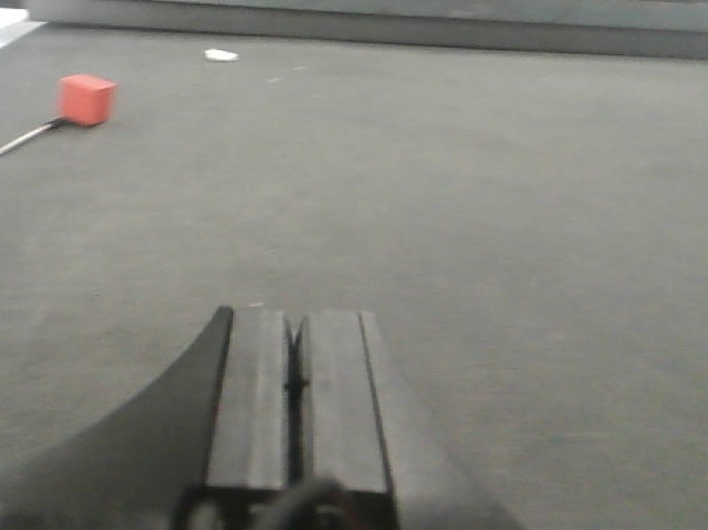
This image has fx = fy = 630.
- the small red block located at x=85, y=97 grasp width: 4.7 centimetres
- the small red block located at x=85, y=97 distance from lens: 59.3 centimetres
